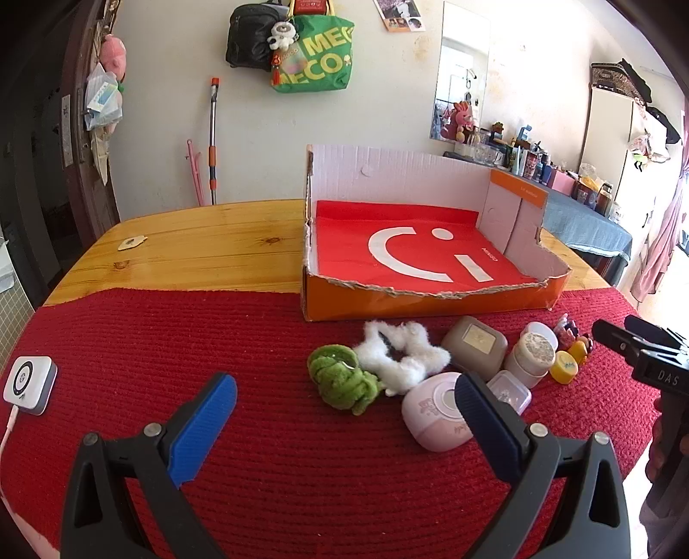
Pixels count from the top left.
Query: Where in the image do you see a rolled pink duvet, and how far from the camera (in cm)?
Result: Not in the image
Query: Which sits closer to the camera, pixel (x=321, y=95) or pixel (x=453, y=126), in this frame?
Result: Pixel (x=321, y=95)
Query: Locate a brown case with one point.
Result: (x=473, y=346)
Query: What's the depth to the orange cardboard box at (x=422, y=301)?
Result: 18.0 cm
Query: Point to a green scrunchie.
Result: (x=342, y=381)
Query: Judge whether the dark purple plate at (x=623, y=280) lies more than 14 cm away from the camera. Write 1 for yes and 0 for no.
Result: Not in this picture
